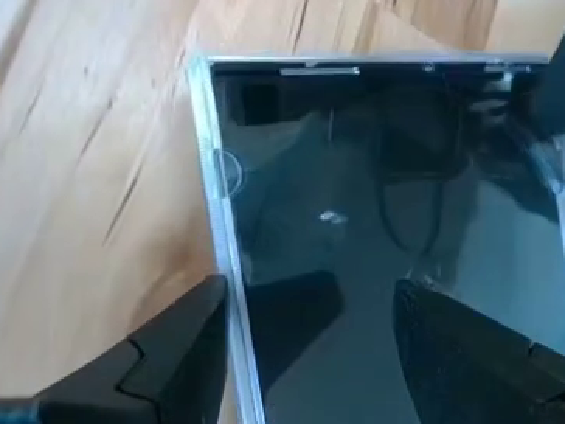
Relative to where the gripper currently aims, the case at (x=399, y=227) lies 3 cm right and 0 cm up.
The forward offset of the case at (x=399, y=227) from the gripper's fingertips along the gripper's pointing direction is 5 cm.
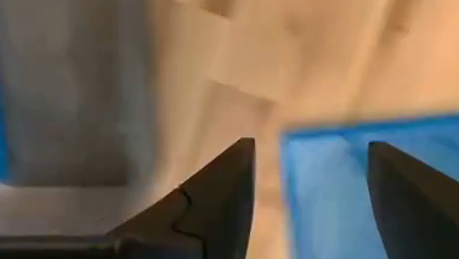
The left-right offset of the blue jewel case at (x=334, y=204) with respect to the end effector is 3 cm right.
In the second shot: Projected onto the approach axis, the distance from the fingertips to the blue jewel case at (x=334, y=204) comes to 14 cm.
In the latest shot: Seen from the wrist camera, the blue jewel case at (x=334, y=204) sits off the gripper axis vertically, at 11 cm down.
